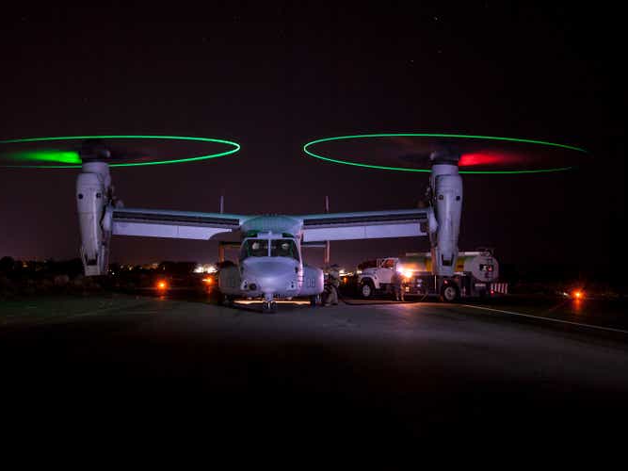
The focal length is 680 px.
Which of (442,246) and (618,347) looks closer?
(618,347)

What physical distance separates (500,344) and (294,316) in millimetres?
9063

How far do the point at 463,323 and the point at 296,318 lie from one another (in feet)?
16.3

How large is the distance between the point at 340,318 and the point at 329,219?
895 centimetres

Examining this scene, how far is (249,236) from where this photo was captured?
24502 mm

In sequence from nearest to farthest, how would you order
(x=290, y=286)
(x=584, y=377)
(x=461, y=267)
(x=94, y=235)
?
(x=584, y=377)
(x=290, y=286)
(x=94, y=235)
(x=461, y=267)

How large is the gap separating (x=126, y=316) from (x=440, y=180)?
14223mm

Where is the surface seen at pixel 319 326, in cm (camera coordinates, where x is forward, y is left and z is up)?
(1791, -15, -240)

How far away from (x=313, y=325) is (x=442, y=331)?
3450mm

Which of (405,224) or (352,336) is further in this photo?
(405,224)

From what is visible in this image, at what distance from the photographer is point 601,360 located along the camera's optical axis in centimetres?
1170

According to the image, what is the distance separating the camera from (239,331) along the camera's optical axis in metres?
16.1

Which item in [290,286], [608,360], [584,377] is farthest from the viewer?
[290,286]

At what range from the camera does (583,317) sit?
22.5m

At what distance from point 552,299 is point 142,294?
2364cm

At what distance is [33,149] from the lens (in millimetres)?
23210

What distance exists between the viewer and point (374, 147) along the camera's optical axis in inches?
933

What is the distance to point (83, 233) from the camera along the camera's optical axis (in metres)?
27.0

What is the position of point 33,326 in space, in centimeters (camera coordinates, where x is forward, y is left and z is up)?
(1765, 730, -236)

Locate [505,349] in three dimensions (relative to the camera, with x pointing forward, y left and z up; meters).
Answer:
(12.97, -3.66, -2.19)

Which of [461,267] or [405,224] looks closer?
[405,224]

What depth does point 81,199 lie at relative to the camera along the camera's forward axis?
26.7 m

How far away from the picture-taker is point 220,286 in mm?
25627
